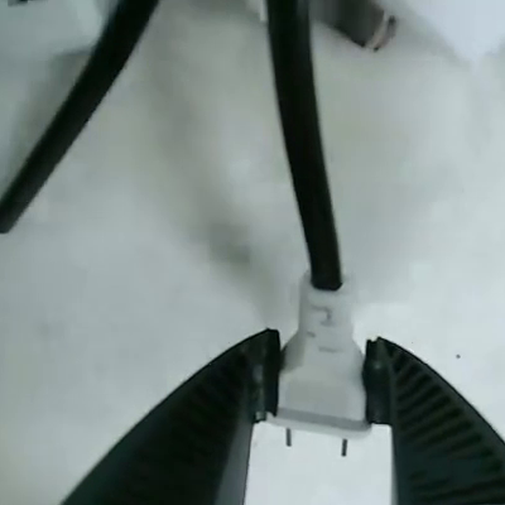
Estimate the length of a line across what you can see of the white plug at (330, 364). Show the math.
Actual span ≈ 3.1 cm
Endpoints: (318, 431), (346, 283)
Span in the image = √((346 − 318)² + (431 − 283)²) = 151 px
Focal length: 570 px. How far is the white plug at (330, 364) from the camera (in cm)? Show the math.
Distance = focal length × actual span ÷ span in the image = 570 × 3.1 ÷ 151 = 11.7 cm
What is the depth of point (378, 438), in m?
0.154
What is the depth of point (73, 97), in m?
0.105
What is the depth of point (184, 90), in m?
0.111
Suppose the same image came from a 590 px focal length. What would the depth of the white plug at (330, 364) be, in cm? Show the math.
Distance = focal length × actual span ÷ span in the image = 590 × 3.1 ÷ 151 = 12.1 cm
